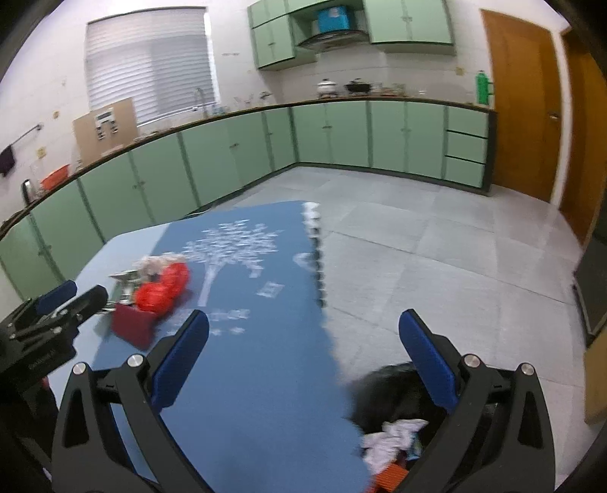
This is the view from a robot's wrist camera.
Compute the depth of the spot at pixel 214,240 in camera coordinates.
40.1 centimeters
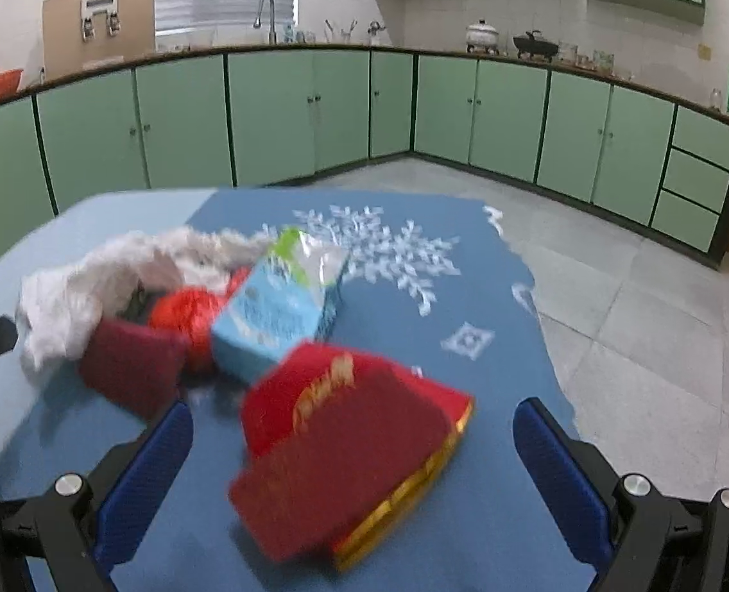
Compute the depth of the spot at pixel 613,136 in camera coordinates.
159.5 centimeters
